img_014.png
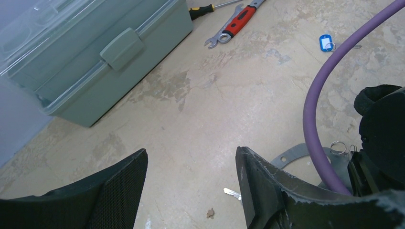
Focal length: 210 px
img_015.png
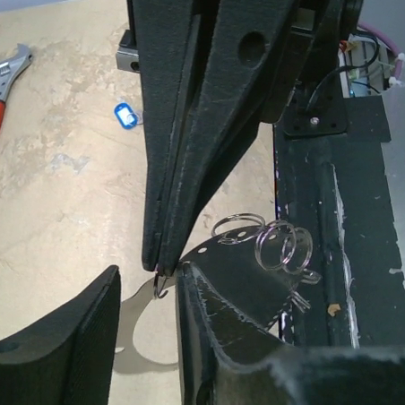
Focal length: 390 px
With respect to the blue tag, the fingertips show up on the right side of the frame.
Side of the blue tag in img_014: right.
